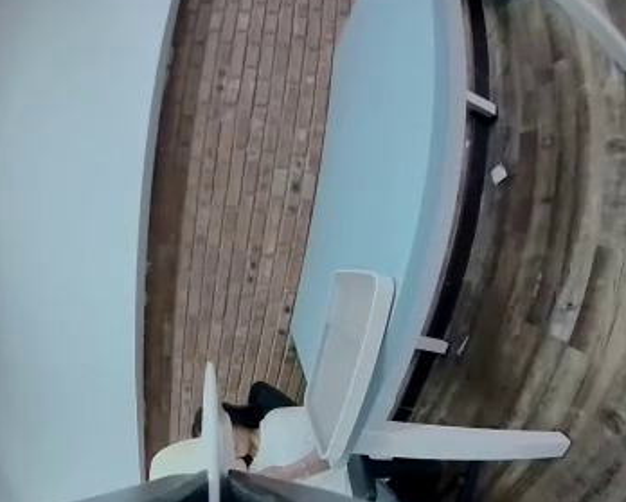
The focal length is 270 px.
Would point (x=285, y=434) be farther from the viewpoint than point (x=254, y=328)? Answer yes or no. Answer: No
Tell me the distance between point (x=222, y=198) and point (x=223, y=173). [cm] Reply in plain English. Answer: Somewhere around 10.5 cm.
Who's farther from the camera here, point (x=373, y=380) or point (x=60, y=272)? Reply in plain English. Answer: It's point (x=60, y=272).
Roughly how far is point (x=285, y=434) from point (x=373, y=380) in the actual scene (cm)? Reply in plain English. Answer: roughly 54.1 cm
